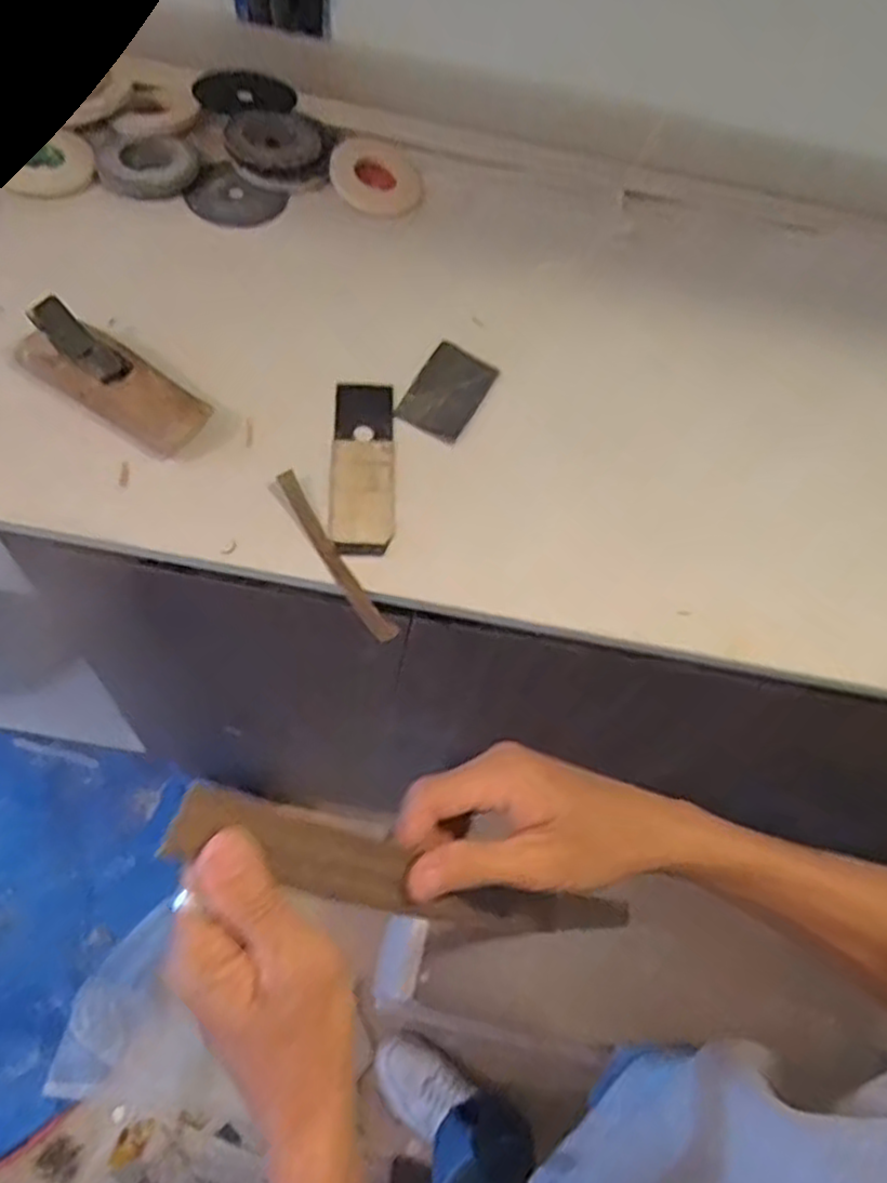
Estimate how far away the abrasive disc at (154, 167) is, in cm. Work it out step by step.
Edge pixels: (96, 167), (200, 167)
Actual size ≈ 10.6 cm
Size in pixels = 200 - 96 = 104 px
Focal length ≈ 780 px
Distance from the camera = focal length × actual size / size in pixels = 780 × 10.6 / 104 = 79.5 cm
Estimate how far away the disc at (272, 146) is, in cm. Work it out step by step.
Edge pixels: (223, 143), (334, 143)
Actual size ≈ 11.5 cm
Size in pixels = 334 - 223 = 111 px
Distance from the camera = focal length × actual size / size in pixels = 780 × 11.5 / 111 = 80.8 cm
